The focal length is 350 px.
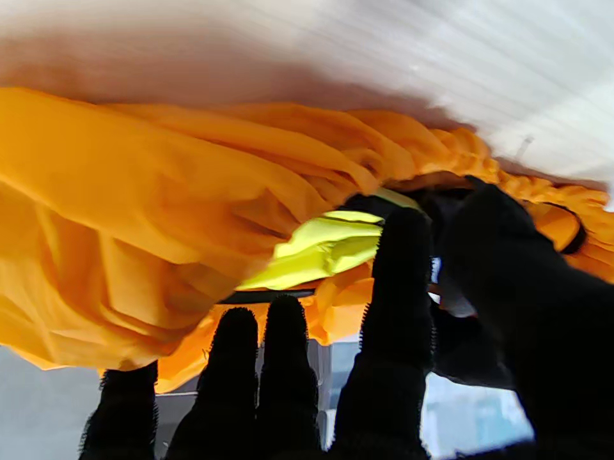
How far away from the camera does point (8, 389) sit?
1.595ft

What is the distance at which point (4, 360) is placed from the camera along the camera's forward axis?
492mm

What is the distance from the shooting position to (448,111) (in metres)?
0.120

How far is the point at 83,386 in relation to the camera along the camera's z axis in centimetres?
52.8

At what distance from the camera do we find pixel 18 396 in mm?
490

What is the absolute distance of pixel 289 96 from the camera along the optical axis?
12.3 cm

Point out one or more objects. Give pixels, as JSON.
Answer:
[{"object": "ruffled orange hem", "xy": [478, 154]}]

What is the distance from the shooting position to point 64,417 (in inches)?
20.03
